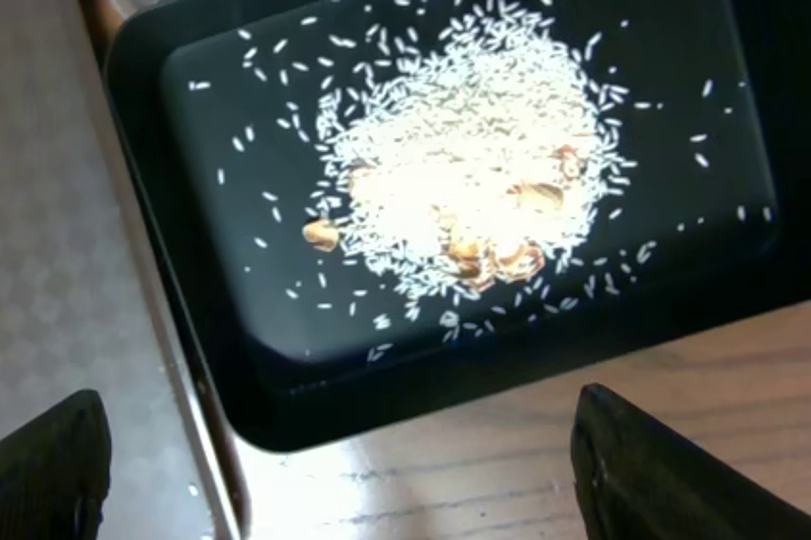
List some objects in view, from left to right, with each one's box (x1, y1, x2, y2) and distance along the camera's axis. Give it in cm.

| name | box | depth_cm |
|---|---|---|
| brown nut | [304, 217, 340, 252] | 28.5 |
| white rice pile | [315, 2, 625, 302] | 27.8 |
| brown nut | [348, 165, 373, 200] | 28.1 |
| brown nut | [448, 240, 480, 261] | 28.4 |
| brown nut | [502, 246, 546, 282] | 28.4 |
| brown nut | [511, 184, 563, 211] | 28.0 |
| brown nut | [557, 144, 584, 179] | 27.8 |

